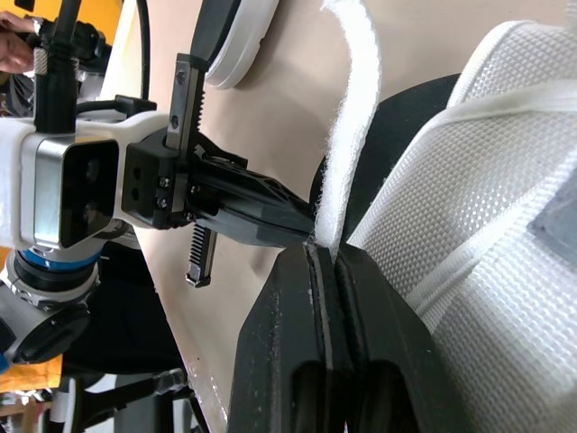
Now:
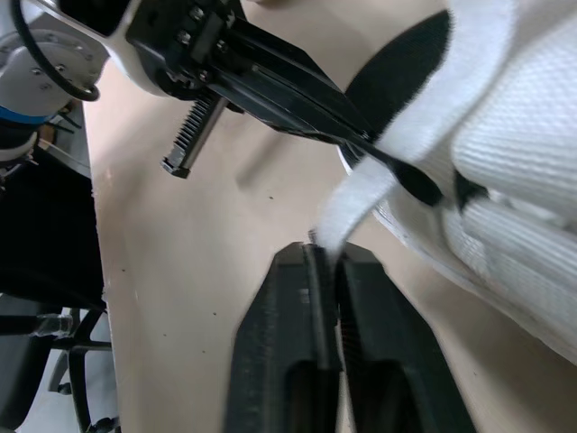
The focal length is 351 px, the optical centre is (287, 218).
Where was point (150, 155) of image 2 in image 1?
[186, 250]
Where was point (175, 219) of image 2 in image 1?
[221, 307]
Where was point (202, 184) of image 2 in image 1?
[232, 272]
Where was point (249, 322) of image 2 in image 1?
on the gripper
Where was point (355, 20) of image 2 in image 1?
[305, 97]
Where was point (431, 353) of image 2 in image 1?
on the gripper
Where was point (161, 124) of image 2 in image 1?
hidden
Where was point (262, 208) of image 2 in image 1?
hidden
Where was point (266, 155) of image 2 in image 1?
hidden
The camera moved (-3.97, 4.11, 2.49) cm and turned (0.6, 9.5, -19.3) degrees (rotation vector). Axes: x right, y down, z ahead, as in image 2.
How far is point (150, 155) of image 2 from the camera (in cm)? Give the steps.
In image 1: (186, 250)
Lens distortion: small
Corrected for the turn = (186, 250) rotated by (-0.6, -9.5, 19.3) degrees = (114, 208)
Shift in y = 208 - 155 = 53 px
Pixels from centre = 208 - 218 = -10 px
Depth = (focal length * move down - pixels from centre * move ahead) / shift = (351 * 4.11 - (-10) * 2.49) / 53 = (1442.61 - (-24.9)) / 53 = 1467.51 / 53 = 27.7 cm
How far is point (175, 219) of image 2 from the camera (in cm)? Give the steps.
In image 1: (221, 307)
Lens distortion: small
Corrected for the turn = (221, 307) rotated by (-0.6, -9.5, 19.3) degrees = (131, 277)
Shift in y = 277 - 219 = 58 px
Pixels from centre = 277 - 218 = 59 px
Depth = (focal length * move down - pixels from centre * move ahead) / shift = (351 * 4.11 - 59 * 2.49) / 58 = (1442.61 - 146.91) / 58 = 1295.7 / 58 = 22.3 cm
